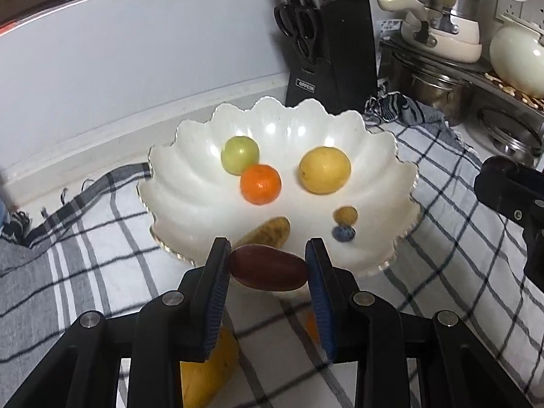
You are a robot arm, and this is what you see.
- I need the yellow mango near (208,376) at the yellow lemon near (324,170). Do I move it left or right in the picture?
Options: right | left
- right
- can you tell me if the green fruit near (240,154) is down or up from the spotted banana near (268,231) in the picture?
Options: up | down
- up
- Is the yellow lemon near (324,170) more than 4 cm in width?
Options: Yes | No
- Yes
